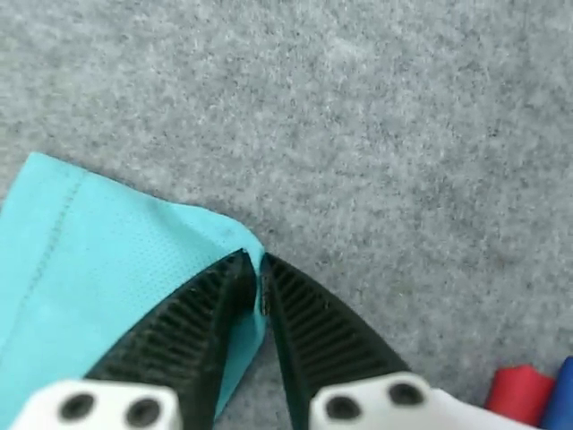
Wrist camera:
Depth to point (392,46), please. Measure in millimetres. roughly 137 mm
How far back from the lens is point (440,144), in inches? roughly 5.4 in
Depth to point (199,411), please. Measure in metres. roughly 0.084 m
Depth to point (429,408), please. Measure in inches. roughly 2.9 in
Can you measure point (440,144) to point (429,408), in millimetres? roughly 89 mm
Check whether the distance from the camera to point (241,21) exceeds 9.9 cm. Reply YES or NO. YES
